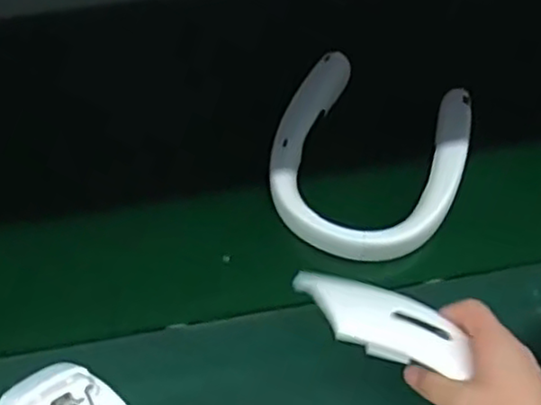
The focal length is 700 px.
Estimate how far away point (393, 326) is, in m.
0.473
